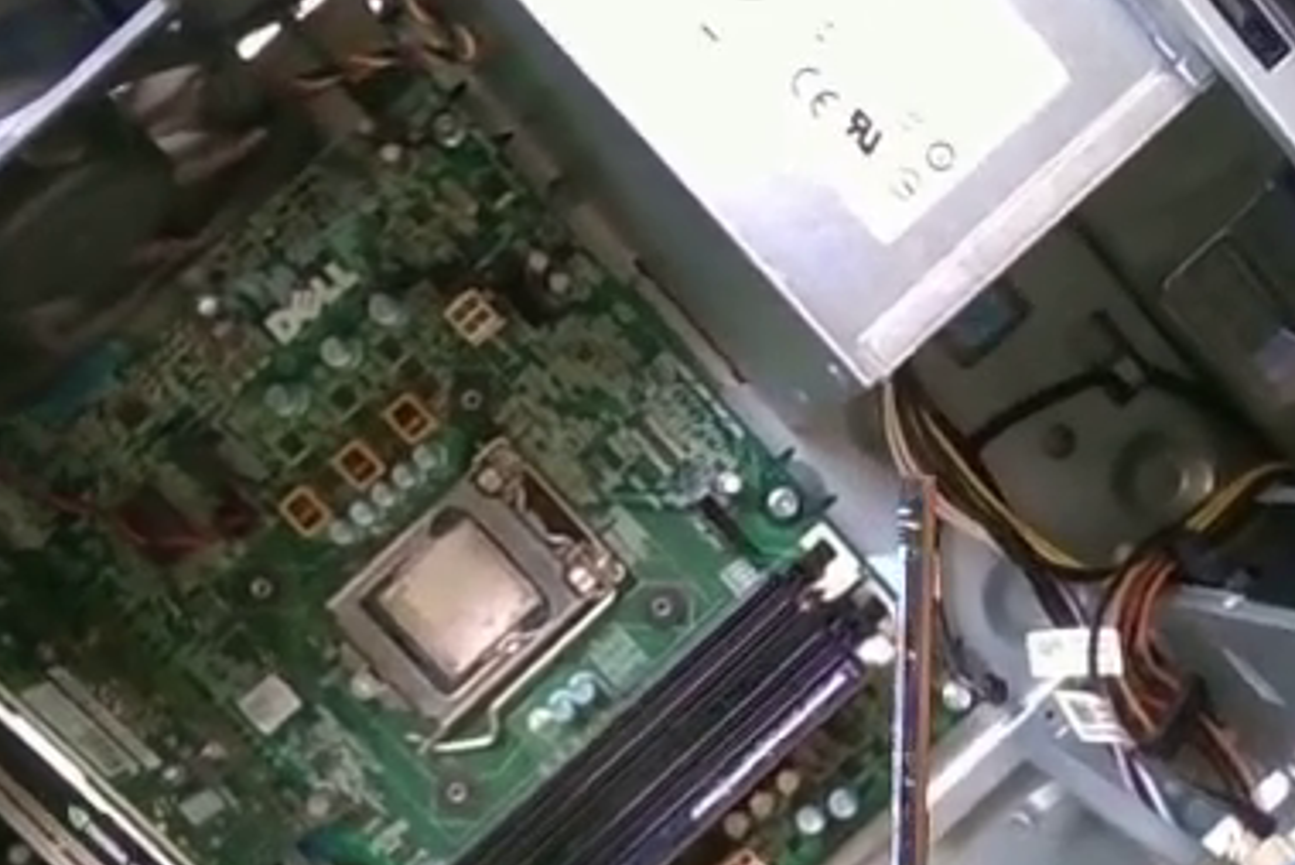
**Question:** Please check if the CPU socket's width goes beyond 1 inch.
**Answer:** yes

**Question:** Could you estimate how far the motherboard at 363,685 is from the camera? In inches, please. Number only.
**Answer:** 14

